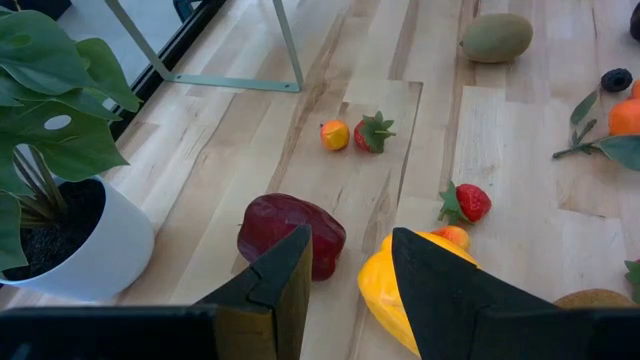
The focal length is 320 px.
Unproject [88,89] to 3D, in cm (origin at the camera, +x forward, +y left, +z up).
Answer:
(20.6, 15.0, 6.0)

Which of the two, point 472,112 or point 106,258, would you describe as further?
point 472,112

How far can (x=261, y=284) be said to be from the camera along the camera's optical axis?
0.07 m

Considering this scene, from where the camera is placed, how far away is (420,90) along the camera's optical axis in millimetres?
370

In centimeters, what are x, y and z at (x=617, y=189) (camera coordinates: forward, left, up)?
(27.1, -24.9, -0.5)

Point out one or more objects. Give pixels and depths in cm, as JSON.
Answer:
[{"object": "yellow pepper", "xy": [383, 287], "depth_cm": 20.2}, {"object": "maroon fruit", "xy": [273, 220], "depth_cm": 24.0}]

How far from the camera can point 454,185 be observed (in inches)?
11.65

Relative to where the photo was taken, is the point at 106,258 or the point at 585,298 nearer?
the point at 585,298

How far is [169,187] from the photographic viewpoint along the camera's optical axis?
1.164 ft

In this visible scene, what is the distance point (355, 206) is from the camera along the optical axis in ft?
1.00

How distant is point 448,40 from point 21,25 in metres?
0.41

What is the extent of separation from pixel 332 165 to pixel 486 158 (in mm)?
149

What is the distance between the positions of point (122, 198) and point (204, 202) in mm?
77

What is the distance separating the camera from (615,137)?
0.889ft

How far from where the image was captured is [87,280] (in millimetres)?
249

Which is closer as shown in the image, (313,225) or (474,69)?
(313,225)

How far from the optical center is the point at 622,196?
0.877 feet

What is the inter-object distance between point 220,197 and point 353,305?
17.3cm
